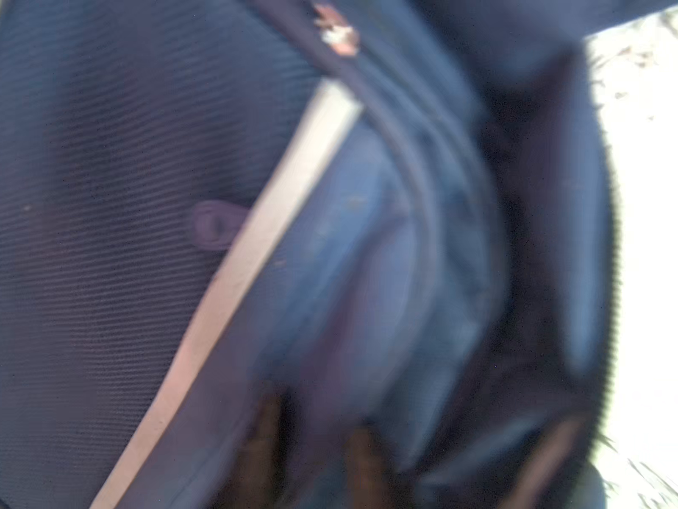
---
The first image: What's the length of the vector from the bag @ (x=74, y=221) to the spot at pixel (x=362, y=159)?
9.2cm
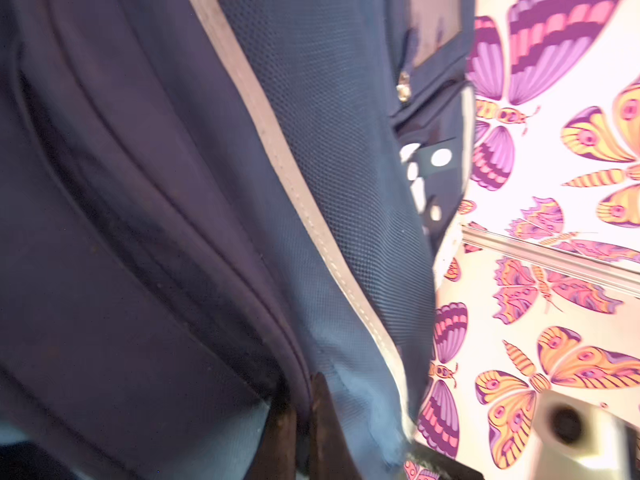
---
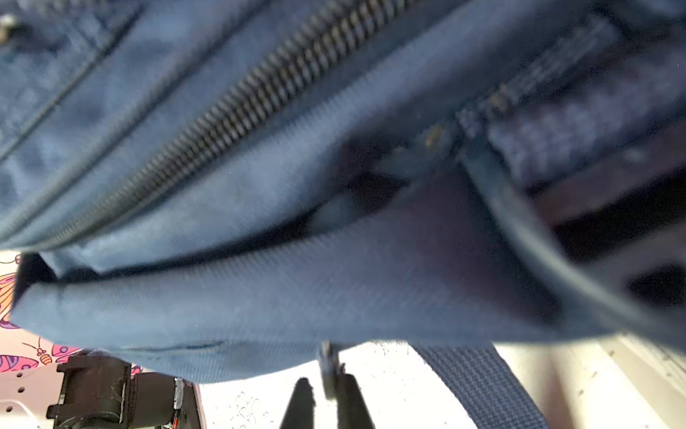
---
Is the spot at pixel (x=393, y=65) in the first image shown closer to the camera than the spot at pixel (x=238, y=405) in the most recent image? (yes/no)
Yes
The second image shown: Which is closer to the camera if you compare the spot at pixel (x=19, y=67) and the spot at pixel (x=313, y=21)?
The spot at pixel (x=19, y=67)
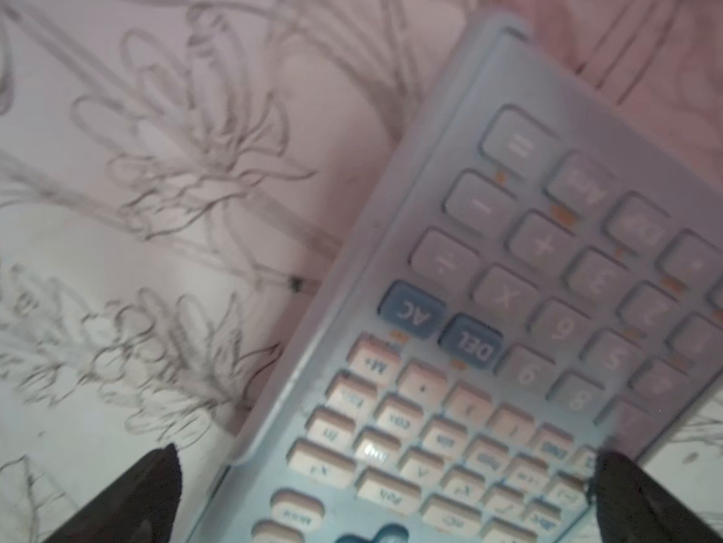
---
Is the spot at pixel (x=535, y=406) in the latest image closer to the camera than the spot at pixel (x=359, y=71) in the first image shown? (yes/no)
No
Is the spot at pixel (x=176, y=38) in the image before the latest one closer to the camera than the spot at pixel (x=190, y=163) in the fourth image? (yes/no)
Yes
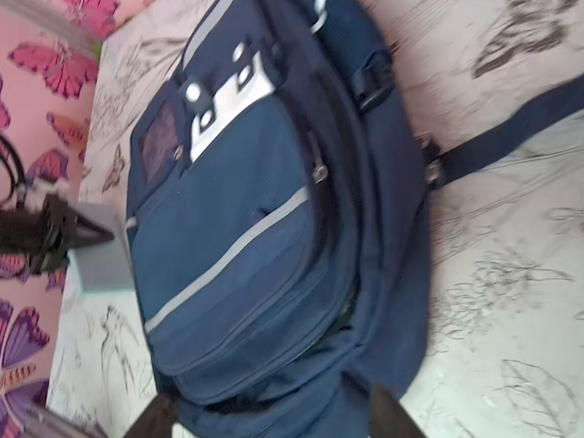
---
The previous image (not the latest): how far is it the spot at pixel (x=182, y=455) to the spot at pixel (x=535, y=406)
8.9cm
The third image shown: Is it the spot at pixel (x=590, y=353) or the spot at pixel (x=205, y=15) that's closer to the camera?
The spot at pixel (x=205, y=15)
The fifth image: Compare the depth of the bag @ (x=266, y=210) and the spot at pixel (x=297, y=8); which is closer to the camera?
The bag @ (x=266, y=210)
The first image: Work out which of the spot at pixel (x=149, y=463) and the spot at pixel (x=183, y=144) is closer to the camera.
The spot at pixel (x=183, y=144)
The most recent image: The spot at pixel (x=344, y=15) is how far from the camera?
30.1cm
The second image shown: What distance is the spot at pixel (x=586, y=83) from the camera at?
34.8cm
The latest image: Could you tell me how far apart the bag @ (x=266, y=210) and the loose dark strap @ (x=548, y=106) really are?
21.0cm
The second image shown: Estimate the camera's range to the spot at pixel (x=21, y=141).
5.1cm
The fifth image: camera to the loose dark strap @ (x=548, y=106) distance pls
25.9cm
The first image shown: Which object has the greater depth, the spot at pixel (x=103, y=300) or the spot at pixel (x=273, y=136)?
The spot at pixel (x=103, y=300)
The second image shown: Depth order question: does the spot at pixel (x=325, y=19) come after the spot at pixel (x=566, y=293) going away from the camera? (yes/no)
No
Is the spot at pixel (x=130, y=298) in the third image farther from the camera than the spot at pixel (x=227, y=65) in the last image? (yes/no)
No
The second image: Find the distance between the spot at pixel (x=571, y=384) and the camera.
58.7cm
